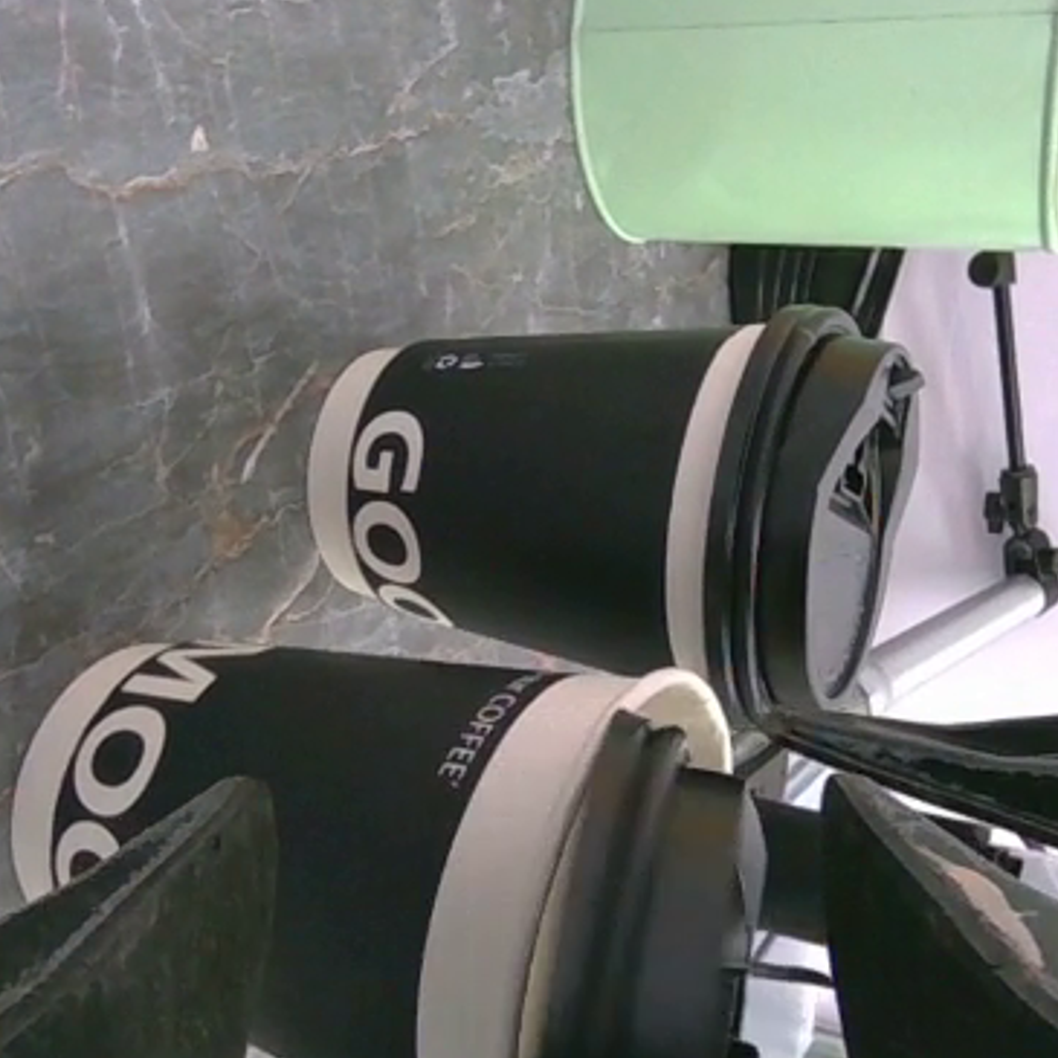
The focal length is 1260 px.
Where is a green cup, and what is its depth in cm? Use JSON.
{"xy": [856, 88], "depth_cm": 33.4}
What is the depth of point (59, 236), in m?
0.212
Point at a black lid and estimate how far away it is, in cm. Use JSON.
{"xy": [668, 850], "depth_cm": 16.1}
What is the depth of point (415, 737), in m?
0.187
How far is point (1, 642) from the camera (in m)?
0.216
